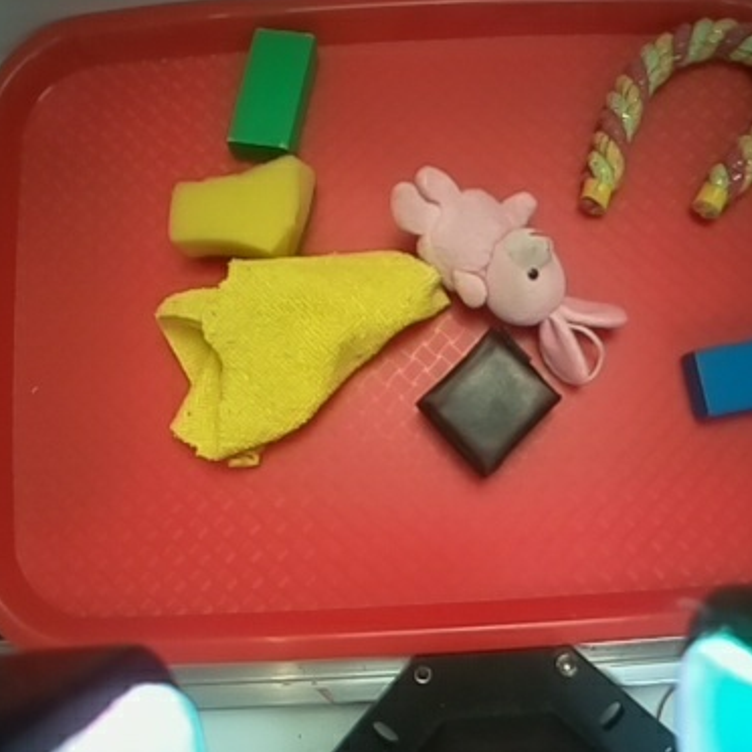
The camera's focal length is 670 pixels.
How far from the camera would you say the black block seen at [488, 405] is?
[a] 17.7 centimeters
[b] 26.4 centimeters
b
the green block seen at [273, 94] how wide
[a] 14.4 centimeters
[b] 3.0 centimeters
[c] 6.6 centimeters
b
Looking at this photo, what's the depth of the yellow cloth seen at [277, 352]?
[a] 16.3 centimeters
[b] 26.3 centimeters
b
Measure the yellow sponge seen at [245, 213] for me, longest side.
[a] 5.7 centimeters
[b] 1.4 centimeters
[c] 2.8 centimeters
a
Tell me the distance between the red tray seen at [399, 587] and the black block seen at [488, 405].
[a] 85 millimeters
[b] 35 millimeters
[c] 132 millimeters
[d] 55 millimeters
a
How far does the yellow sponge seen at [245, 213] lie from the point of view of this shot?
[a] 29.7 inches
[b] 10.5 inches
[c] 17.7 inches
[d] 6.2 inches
b
